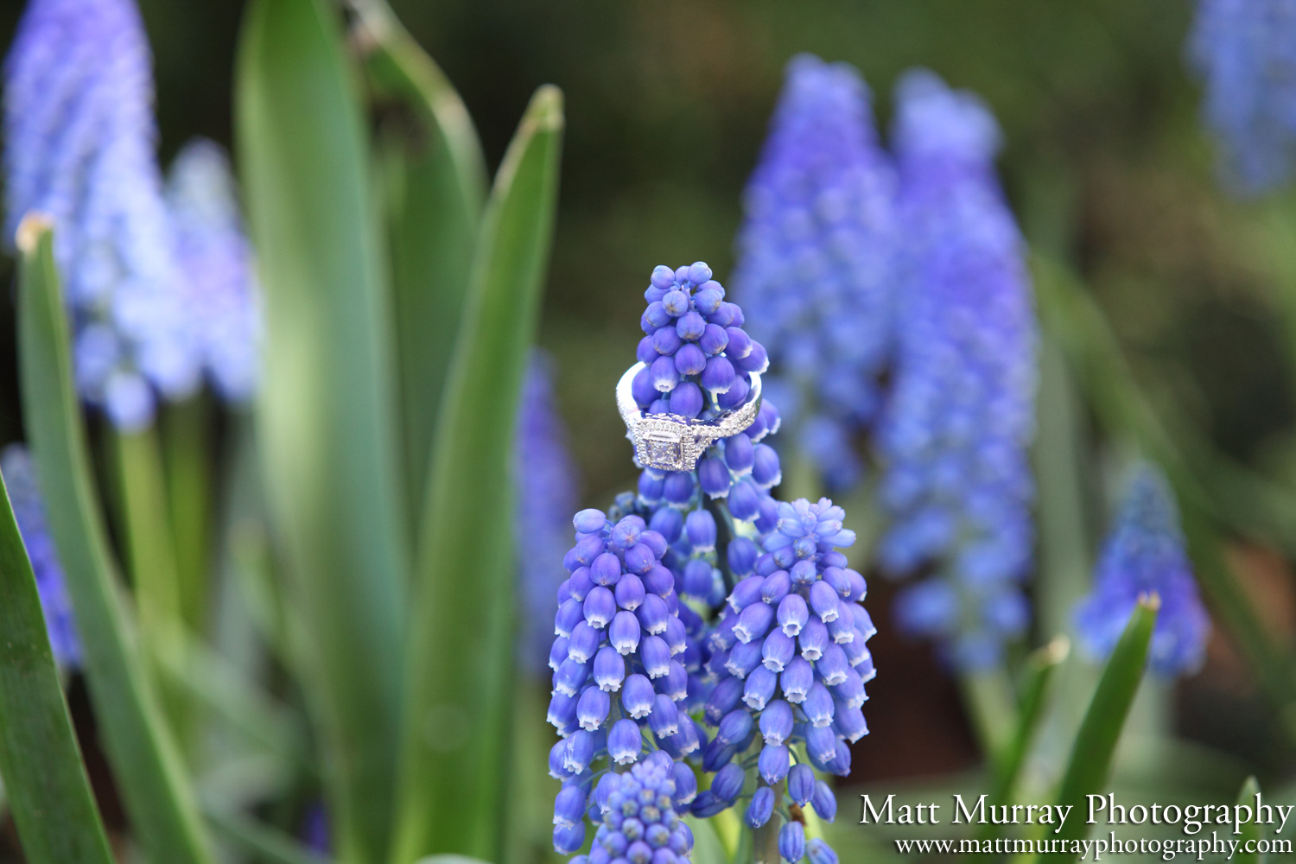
- Does the diamond engagement ring located at (679,430) sit beyond the 17 centimetres mark from the camera? Yes or no?
= Yes
- Measure how much further back the spot at pixel (353,638) is relative to the spot at pixel (718,414). Answer in cm. No need to be exact. Number only.
= 13
- What's the z-distance of the green leaf located at (1107,719) from the camera, in cm? No need to be exact. Number only.
= 26
- Depth reading at the spot at pixel (486,592), in cm? No need to be exact. Number only.
= 31
- Where along the depth axis is the spot at pixel (75,521), counting from the camera, in cm? No need to be exact. Number only.
= 28
